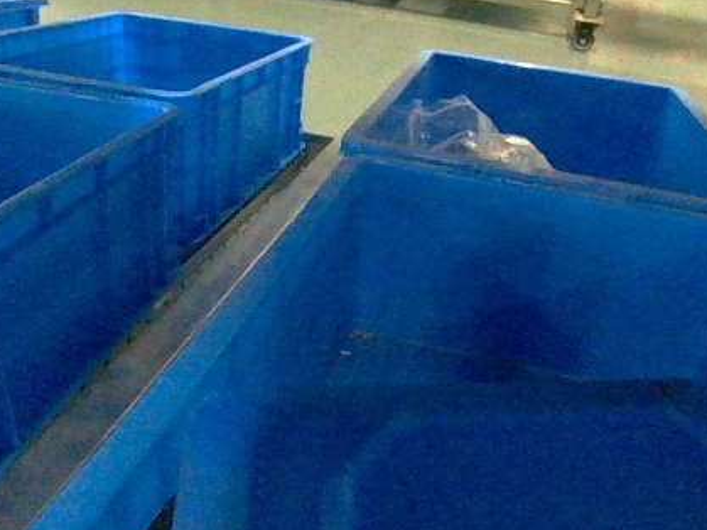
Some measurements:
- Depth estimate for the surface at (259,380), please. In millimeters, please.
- Approx. 355 millimeters.
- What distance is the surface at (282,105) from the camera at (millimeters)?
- Approx. 905 millimeters.
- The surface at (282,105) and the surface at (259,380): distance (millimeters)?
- Approx. 615 millimeters.
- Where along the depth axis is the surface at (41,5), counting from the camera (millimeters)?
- Approx. 1027 millimeters.
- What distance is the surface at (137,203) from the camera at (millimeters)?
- Approx. 551 millimeters.
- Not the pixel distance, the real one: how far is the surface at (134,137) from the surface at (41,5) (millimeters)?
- Approx. 661 millimeters.
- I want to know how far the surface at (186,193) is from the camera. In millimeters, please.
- Approx. 659 millimeters.
